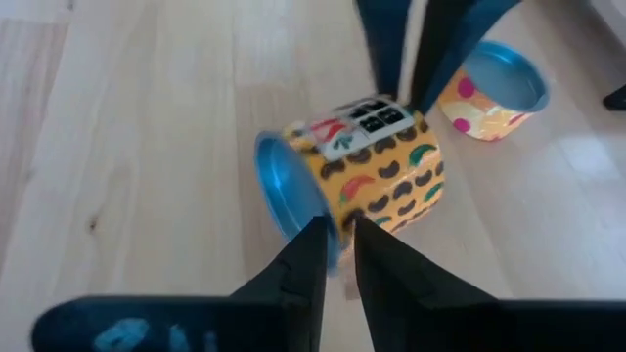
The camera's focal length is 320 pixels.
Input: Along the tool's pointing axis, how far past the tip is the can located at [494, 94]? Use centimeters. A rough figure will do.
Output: Estimated 11 cm.
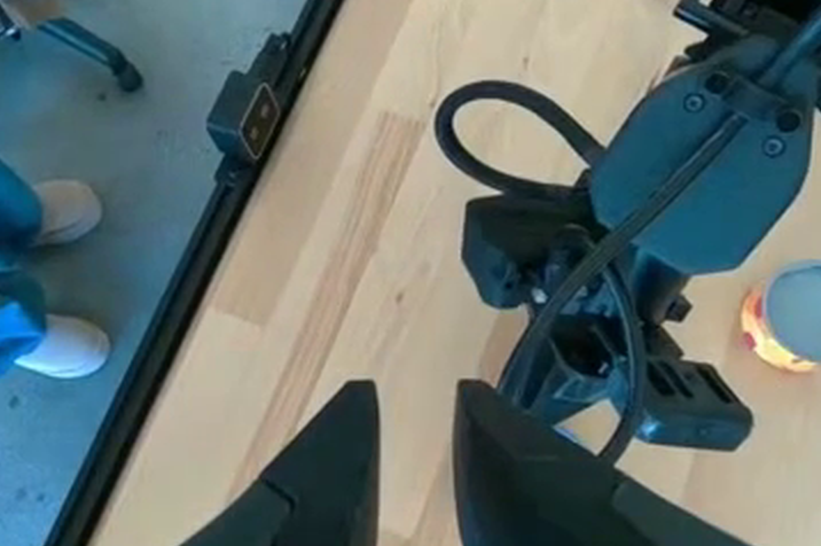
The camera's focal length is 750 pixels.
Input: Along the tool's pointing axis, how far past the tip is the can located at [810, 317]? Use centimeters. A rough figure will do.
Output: Estimated 31 cm.
